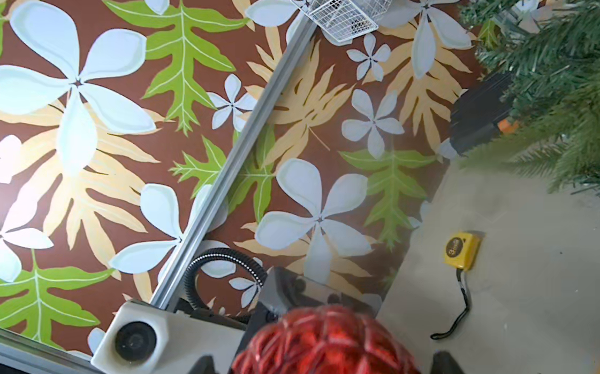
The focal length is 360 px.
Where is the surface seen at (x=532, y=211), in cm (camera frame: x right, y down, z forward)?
(35.2, 3.4, 52.7)

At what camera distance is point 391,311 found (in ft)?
2.377

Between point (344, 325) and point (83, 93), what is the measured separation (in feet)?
2.279

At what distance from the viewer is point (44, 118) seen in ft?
2.060

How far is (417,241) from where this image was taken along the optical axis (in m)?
0.747

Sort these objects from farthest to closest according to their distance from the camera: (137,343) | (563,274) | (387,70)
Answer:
1. (387,70)
2. (563,274)
3. (137,343)

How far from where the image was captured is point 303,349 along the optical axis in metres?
0.083

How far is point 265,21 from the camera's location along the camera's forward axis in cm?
69.6

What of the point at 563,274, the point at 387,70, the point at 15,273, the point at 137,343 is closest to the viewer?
the point at 137,343

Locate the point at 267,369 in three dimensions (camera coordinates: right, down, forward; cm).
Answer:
(-0.7, 3.8, 8.3)

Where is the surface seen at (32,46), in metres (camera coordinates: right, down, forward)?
(-0.439, -0.218, 0.611)

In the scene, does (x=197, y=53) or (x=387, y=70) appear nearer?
(x=197, y=53)

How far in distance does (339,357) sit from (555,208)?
54.7 cm

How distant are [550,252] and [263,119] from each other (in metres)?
0.508

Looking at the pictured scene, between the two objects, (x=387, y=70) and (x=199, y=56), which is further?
(x=387, y=70)

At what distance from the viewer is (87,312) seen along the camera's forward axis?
681 millimetres

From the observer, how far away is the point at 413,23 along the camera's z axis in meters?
0.773

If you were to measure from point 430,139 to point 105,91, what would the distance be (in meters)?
0.665

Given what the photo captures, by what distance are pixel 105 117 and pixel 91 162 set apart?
0.078 meters

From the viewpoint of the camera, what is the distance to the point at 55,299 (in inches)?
26.24

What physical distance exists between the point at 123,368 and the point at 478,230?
1.875ft

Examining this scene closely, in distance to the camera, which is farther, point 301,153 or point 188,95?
point 301,153

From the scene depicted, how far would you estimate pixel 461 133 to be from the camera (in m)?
0.662
